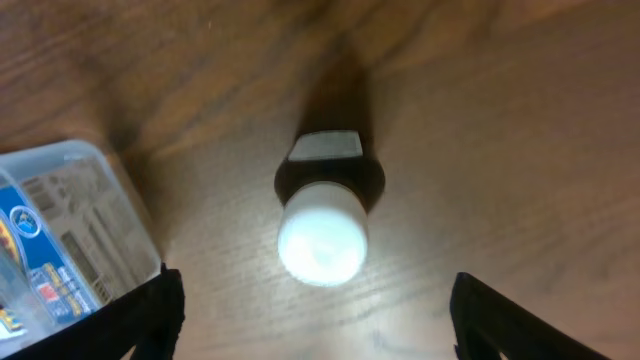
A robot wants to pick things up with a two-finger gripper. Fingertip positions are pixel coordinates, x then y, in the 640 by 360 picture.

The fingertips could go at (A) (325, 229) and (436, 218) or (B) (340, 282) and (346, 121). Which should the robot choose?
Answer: B

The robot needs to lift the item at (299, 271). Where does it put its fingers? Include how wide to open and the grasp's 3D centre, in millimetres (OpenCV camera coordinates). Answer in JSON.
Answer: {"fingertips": [[259, 249], [397, 149]], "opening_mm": 70, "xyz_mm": [3, 10, 128]}

